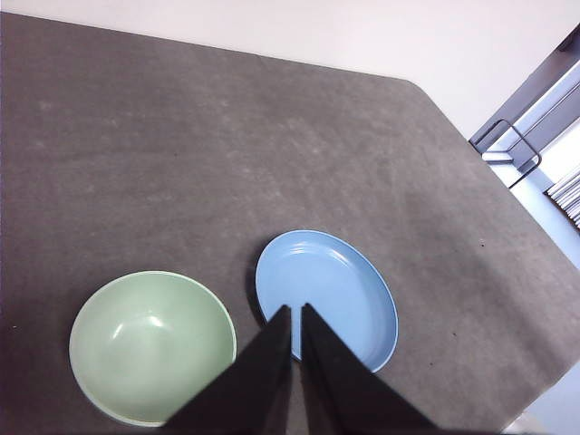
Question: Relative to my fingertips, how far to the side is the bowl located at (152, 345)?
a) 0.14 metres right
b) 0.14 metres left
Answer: b

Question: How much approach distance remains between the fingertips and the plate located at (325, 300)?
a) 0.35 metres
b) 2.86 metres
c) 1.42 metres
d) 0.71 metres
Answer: a

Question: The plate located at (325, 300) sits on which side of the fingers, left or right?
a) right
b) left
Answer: a

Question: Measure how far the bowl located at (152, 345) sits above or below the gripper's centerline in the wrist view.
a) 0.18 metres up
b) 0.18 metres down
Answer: b

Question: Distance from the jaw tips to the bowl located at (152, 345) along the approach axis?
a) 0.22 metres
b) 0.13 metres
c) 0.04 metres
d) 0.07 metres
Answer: a

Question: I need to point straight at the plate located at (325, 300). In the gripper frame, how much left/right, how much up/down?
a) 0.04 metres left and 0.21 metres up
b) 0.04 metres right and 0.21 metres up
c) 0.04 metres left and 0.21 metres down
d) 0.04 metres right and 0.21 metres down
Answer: d

